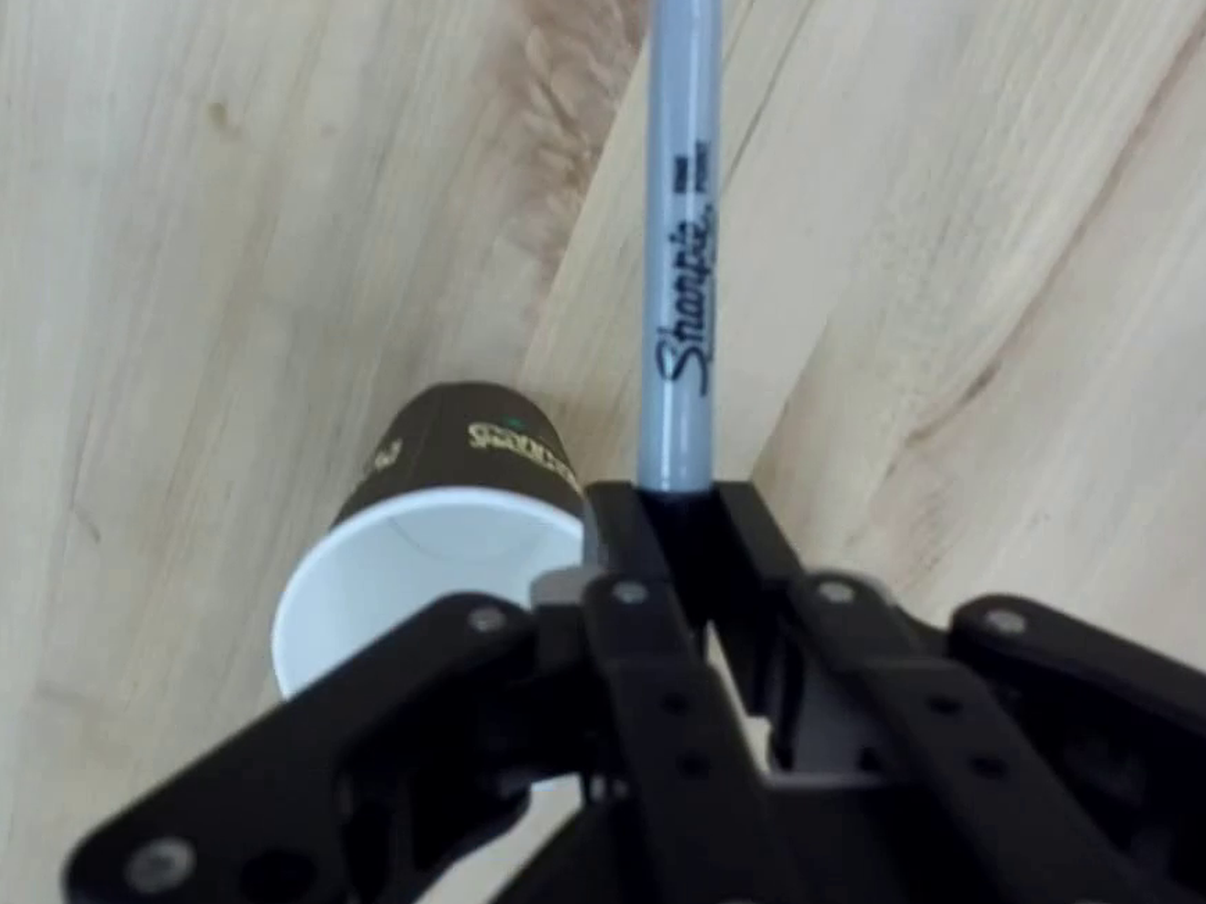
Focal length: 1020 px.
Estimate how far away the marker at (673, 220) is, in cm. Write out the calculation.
Real size ≈ 1.1 cm
Opposite edges: (646, 219), (717, 222)
Apparent size = sqrt((717 - 646)^2 + (222 - 219)^2) = 71 px
Distance from the camera = focal length * real size / apparent size = 1020 * 1.1 / 71 = 15.8 cm
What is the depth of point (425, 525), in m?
0.345
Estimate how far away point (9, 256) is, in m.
0.310
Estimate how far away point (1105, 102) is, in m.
0.290
